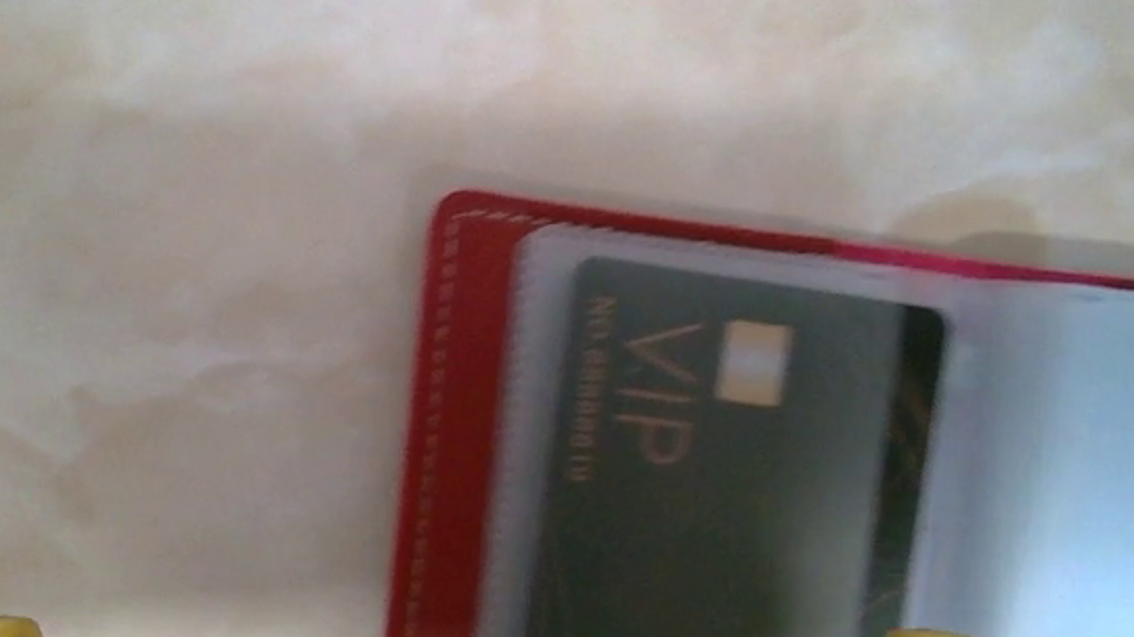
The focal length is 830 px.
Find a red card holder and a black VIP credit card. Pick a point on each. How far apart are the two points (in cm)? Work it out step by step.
Red card holder: pixel (478, 227), depth ≈ 11.8 cm
Black VIP credit card: pixel (740, 441), depth ≈ 11.7 cm
Gap in the image plane ≈ 4.8 cm
Depth gap = 11.8 − 11.7 = 0.1 cm
Distance = √(gap in the image plane² + depth gap²) = √(4.8² + 0.1²) = 4.8 cm
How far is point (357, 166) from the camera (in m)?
0.12
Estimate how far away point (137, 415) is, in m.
0.12
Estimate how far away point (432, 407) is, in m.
0.12
